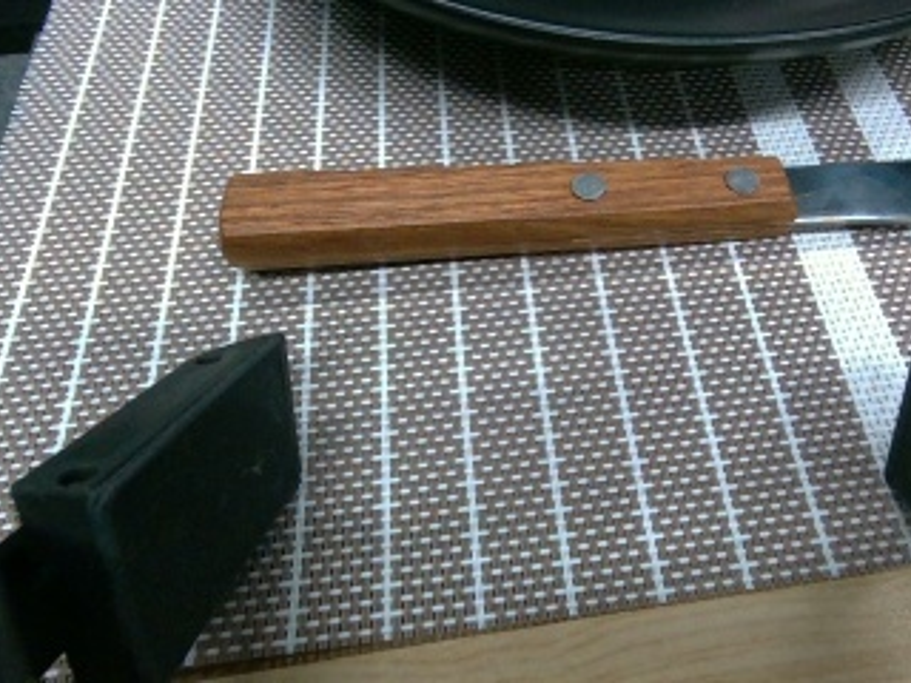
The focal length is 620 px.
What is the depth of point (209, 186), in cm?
12.0
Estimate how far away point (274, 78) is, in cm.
13.3
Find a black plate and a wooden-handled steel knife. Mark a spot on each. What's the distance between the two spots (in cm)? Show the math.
Black plate: pixel (630, 29), depth ≈ 10.5 cm
Wooden-handled steel knife: pixel (306, 220), depth ≈ 10.2 cm
Offset across the image ≈ 6.3 cm
Depth offset = 10.5 - 10.2 = 0.3 cm
Total distance = √(offset across the image² + depth offset²) = √(6.3² + 0.3²) = 6.3 cm
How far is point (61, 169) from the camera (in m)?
0.122
